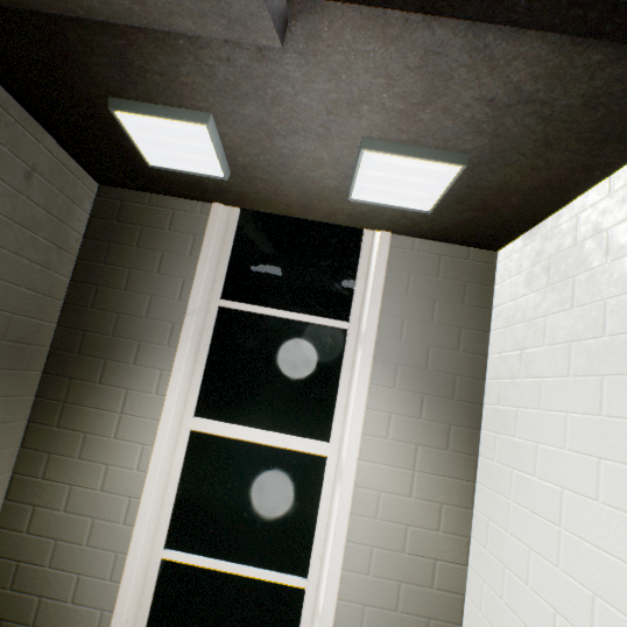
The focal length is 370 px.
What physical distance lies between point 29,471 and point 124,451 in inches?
24.7

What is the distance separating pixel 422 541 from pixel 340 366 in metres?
1.22

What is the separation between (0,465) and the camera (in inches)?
88.3

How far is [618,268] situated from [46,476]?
338 centimetres

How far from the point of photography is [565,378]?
6.02ft

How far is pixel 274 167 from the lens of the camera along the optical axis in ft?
7.10

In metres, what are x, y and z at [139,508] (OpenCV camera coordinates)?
(-1.12, 1.25, 2.33)

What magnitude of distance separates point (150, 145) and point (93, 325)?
1.31 meters

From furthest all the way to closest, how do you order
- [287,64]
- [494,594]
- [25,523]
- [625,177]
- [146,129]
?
[25,523] → [494,594] → [146,129] → [625,177] → [287,64]

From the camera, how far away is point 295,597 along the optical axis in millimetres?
2456

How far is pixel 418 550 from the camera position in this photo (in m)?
2.37

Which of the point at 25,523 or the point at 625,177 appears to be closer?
the point at 625,177

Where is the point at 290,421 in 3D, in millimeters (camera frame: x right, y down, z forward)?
(-170, 778, 2670)

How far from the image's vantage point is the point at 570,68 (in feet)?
4.29

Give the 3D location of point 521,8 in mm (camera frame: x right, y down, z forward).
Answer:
(650, -957, 1218)

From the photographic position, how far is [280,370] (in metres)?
2.74

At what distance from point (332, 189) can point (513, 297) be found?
4.39ft

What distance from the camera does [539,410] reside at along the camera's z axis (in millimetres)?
1982

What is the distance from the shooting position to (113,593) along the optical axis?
225 cm

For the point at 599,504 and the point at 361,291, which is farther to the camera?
the point at 361,291

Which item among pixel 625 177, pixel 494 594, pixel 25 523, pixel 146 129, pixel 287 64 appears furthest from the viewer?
pixel 25 523

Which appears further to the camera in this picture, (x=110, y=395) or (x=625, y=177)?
(x=110, y=395)

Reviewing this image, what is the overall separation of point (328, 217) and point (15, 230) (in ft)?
6.31
